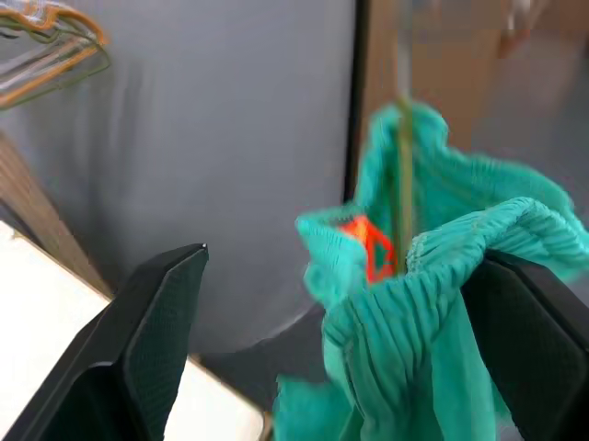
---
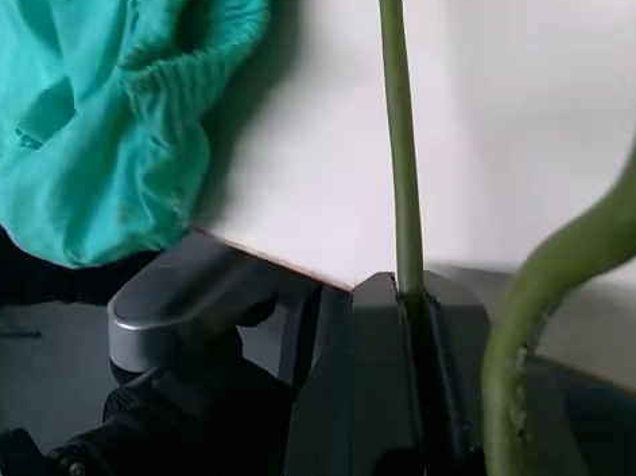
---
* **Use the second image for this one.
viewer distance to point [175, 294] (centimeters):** 38.1
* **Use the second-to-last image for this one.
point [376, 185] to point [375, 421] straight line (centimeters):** 7.8
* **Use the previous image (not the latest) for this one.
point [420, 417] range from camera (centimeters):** 9.6
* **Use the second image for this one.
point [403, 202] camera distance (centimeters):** 10.0
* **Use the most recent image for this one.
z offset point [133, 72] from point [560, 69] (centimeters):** 2.9
